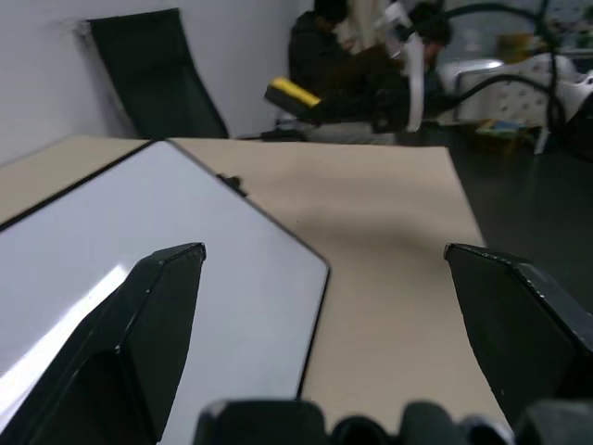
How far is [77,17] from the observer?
815 millimetres

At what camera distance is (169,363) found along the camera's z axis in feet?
0.24

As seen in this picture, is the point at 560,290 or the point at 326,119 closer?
the point at 560,290

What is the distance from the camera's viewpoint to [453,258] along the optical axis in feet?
0.33

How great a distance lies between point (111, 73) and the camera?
0.88 metres

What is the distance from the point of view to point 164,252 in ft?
0.29

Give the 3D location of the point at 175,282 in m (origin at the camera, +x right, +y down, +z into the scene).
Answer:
(-0.027, 0.013, 0.080)

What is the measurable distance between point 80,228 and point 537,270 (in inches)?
9.00

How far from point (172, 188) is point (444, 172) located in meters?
0.42

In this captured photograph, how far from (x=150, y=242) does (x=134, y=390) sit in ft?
0.63

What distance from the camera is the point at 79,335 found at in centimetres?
6.1

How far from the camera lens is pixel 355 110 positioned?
1.123 feet

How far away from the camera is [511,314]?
7.4 cm

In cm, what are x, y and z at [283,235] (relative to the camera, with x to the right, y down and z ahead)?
(-1.2, 1.2, 33.1)

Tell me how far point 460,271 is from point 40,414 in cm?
9.4

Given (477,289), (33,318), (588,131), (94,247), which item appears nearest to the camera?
(477,289)

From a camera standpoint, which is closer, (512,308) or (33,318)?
(512,308)

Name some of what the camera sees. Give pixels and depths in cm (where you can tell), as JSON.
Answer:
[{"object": "whiteboard", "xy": [232, 278]}, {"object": "eraser", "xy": [293, 91], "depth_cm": 35.5}]
